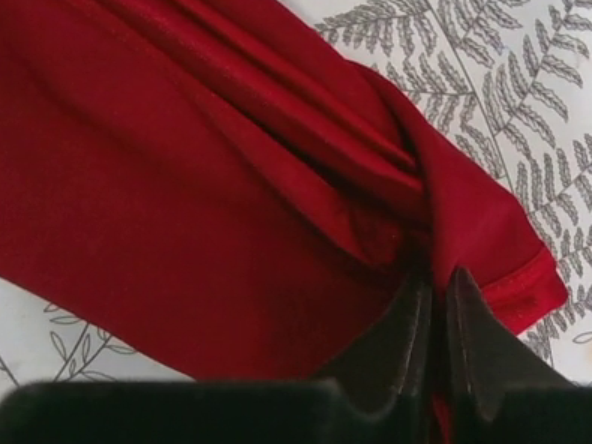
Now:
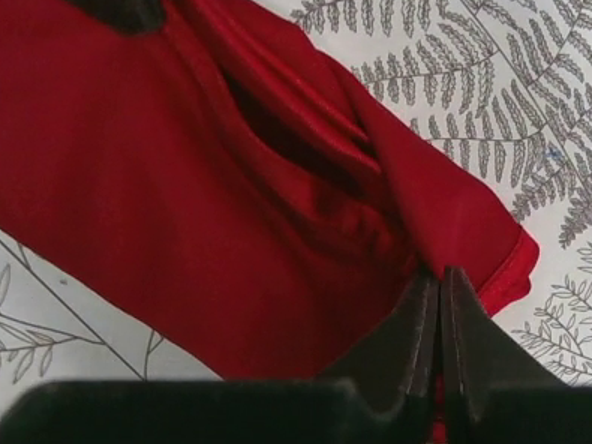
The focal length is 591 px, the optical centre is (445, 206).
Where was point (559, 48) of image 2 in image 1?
[564, 188]
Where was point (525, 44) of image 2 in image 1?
[533, 176]
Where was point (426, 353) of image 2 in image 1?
on the gripper
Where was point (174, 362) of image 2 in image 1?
hidden
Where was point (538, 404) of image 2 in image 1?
on the gripper
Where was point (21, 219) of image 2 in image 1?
out of view
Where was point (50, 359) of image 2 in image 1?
out of view
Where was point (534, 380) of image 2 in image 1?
on the gripper
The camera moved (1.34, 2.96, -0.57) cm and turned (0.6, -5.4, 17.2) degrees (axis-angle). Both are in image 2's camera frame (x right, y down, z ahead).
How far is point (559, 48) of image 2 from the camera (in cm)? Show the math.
In image 1: (564, 188)
Lens distortion: small
With the camera's turn undone = (564, 188) rotated by (-0.6, 5.4, -17.2) degrees = (612, 150)
Shift in y = 150 - 48 = 102 px
Pixels from centre = 150 - 206 = -56 px
Depth = (focal length * move down - pixels from centre * move ahead) / shift = (591 * 2.96 - (-56) * (-0.57)) / 102 = (1749.36 - 31.92) / 102 = 1717.44 / 102 = 16.8 cm
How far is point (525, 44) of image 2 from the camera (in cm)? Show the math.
In image 1: (533, 176)
Lens distortion: small
With the camera's turn undone = (533, 176) rotated by (-0.6, 5.4, -17.2) degrees = (578, 148)
Shift in y = 148 - 44 = 104 px
Pixels from centre = 148 - 206 = -58 px
Depth = (focal length * move down - pixels from centre * move ahead) / shift = (591 * 2.96 - (-58) * (-0.57)) / 104 = (1749.36 - 33.06) / 104 = 1716.3 / 104 = 16.5 cm
